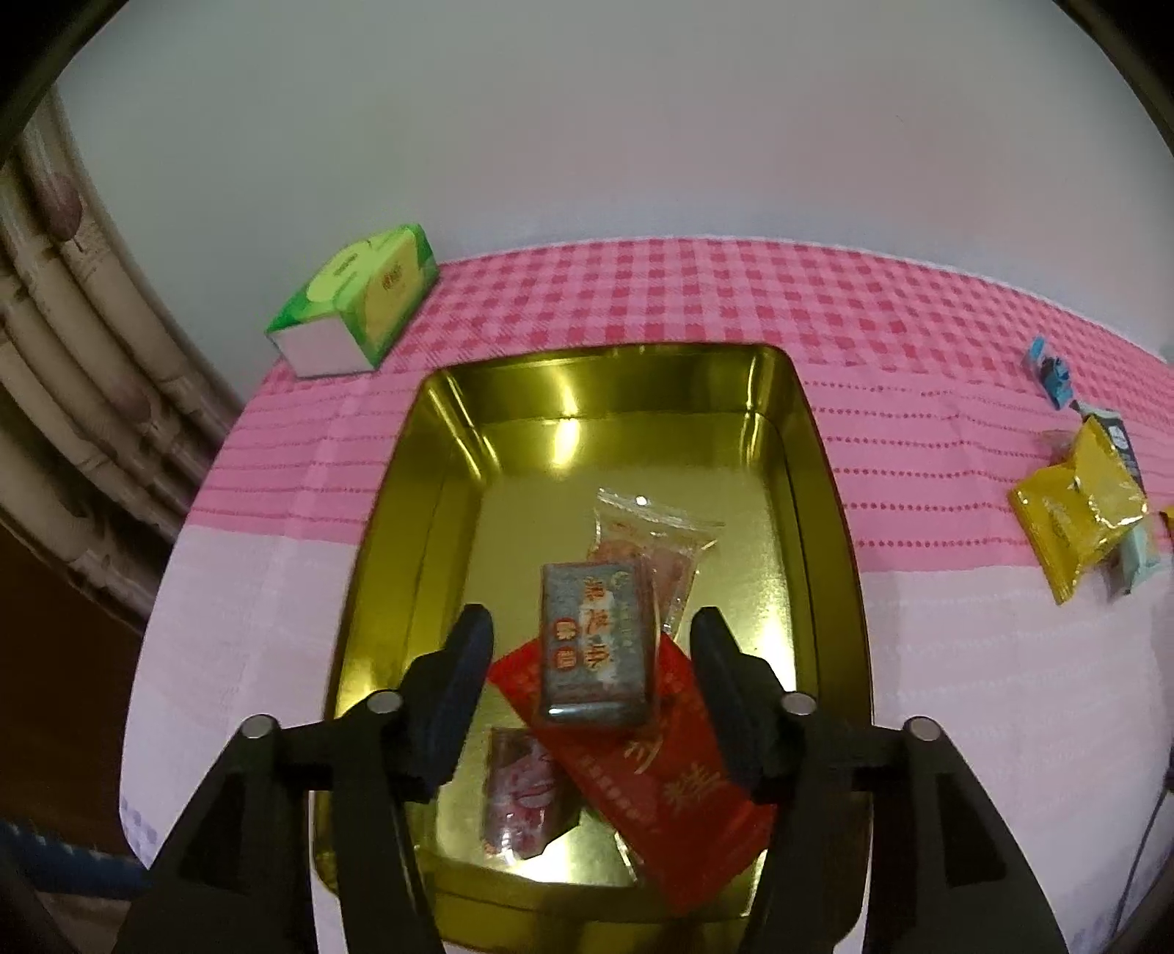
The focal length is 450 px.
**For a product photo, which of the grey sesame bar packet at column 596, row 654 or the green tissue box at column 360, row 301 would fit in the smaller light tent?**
The grey sesame bar packet.

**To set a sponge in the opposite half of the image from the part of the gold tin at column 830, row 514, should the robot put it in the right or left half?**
Left.

